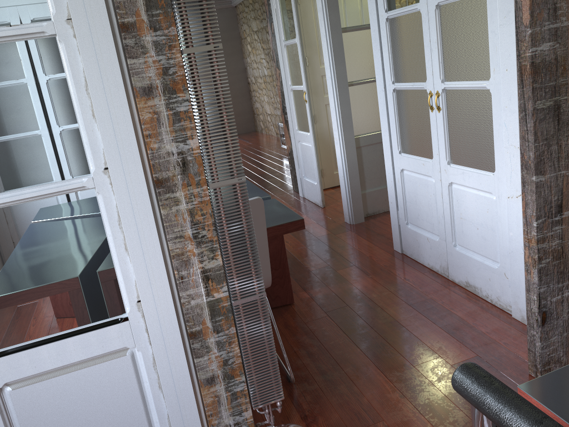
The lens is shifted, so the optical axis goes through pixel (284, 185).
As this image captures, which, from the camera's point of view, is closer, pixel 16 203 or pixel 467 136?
pixel 16 203

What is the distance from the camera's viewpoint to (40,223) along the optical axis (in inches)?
55.6

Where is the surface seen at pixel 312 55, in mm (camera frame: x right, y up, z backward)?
(286, 1359, -5120)

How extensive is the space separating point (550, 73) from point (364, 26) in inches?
97.1

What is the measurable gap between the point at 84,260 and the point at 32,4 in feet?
2.38

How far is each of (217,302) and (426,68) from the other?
184 centimetres

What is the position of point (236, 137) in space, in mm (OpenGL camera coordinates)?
(-145, 146, -1487)

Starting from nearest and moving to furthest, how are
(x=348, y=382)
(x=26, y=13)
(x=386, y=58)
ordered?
(x=26, y=13)
(x=348, y=382)
(x=386, y=58)

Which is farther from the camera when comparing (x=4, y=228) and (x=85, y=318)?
(x=85, y=318)

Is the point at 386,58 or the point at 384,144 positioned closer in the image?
the point at 386,58

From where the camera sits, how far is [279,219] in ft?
8.14

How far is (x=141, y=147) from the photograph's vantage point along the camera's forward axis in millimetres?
1452

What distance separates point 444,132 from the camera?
8.90 feet

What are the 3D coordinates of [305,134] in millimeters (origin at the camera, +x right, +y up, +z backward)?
(208, 503, -4789)

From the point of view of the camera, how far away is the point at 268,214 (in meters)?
2.60

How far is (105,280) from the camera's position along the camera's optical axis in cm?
150

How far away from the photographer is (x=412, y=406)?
199 centimetres

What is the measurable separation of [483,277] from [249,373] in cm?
157

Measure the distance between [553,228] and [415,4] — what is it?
1467mm

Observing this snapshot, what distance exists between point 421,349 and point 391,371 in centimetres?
22

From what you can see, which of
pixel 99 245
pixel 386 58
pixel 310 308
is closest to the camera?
pixel 99 245

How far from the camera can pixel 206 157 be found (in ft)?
4.82

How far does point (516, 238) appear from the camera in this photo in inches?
92.2
